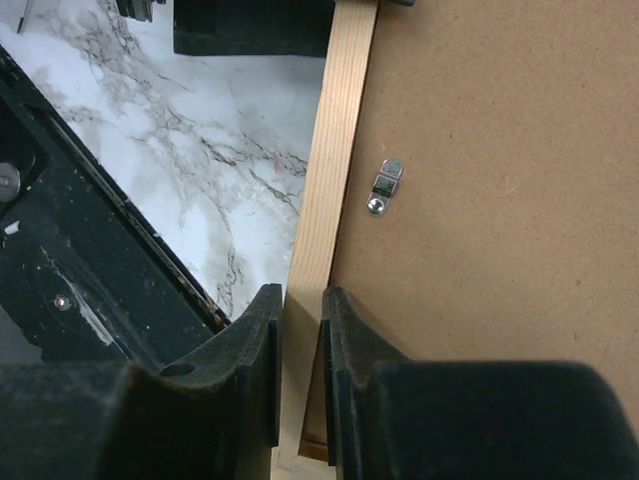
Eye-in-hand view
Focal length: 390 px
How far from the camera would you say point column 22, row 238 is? Roughly 29.3 cm.
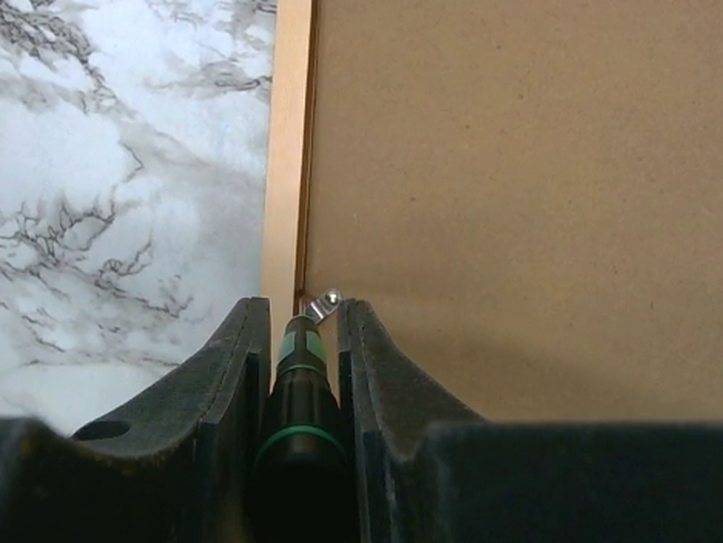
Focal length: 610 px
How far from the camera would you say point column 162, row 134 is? Roughly 26.4 cm.
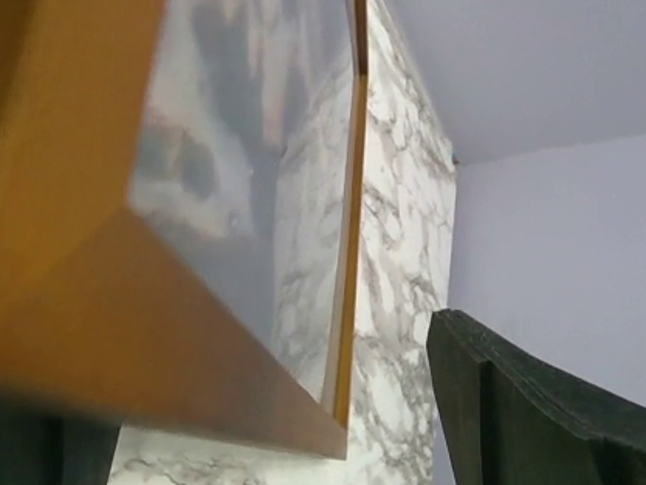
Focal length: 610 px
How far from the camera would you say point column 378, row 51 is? Roughly 63.6 cm.
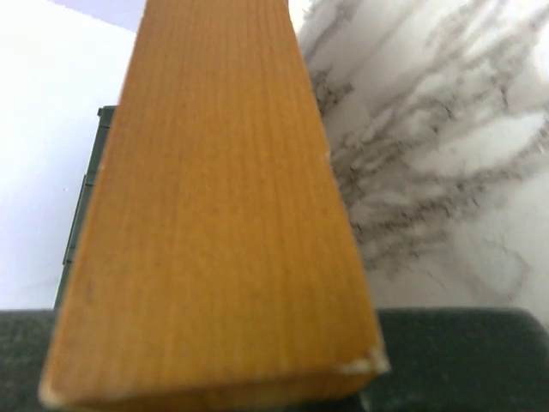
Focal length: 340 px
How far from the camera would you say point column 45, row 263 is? Roughly 67.7 cm.
